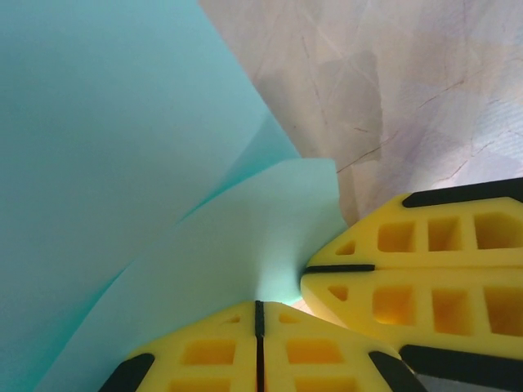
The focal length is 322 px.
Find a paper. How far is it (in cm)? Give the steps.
Pixel: (245, 237)
Edges: (69, 341), (338, 206)
Apparent size = √((338 - 69)² + (341 - 206)²) = 301 px
Physical size ≈ 7.3 cm
Distance = focal length · physical size / apparent size = 322 · 7.3 / 301 = 7.8 cm
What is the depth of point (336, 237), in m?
0.101
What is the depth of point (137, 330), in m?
0.067
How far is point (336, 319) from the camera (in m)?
0.084
